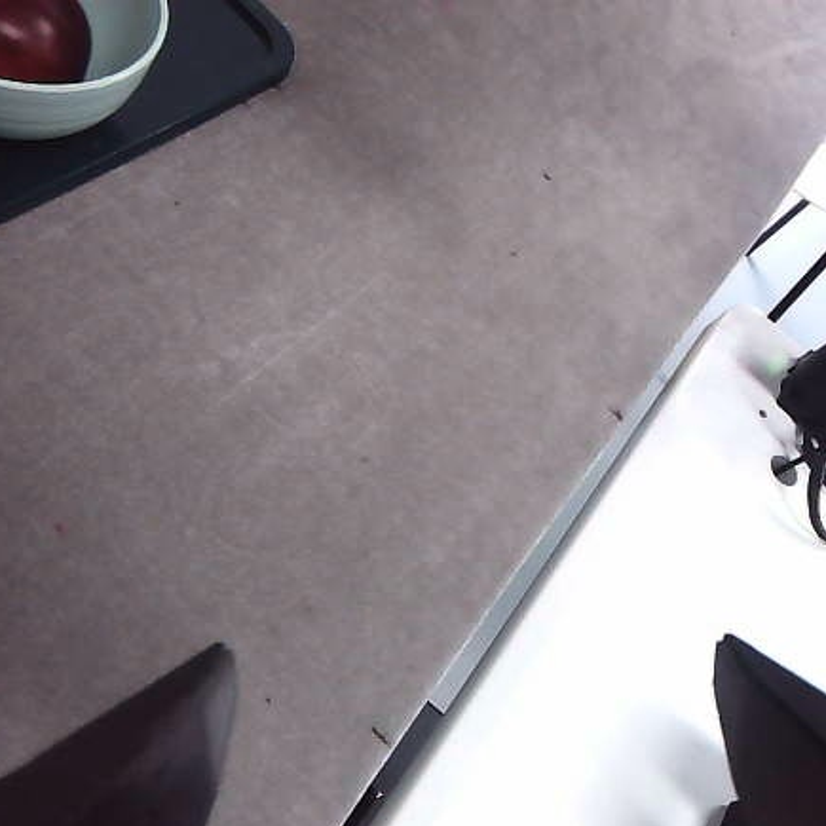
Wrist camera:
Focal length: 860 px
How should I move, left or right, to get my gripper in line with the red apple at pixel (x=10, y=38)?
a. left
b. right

a

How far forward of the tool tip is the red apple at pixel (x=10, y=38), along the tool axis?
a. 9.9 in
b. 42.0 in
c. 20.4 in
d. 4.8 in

a

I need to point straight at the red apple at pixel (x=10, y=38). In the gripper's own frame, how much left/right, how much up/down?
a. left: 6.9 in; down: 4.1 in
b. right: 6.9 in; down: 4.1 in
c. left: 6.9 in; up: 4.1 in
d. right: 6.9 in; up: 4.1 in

c

